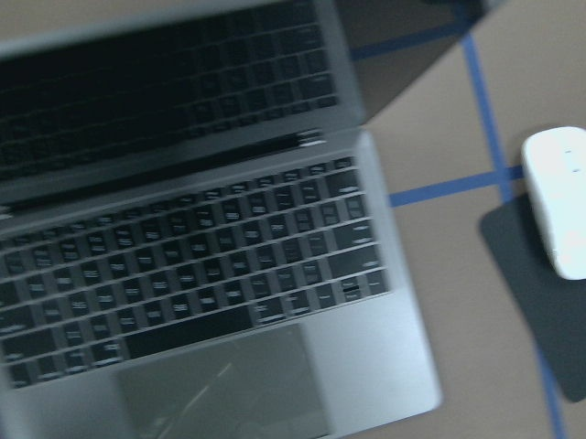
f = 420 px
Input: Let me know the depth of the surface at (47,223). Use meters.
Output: Estimated at 0.304 meters.
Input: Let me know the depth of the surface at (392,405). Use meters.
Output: Estimated at 0.319 meters.
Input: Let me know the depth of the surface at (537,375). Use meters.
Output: Estimated at 0.328 meters.
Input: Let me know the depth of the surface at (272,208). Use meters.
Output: Estimated at 0.309 meters.
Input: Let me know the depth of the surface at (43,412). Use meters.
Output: Estimated at 0.309 meters.
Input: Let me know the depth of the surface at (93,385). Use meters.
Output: Estimated at 0.308 meters.
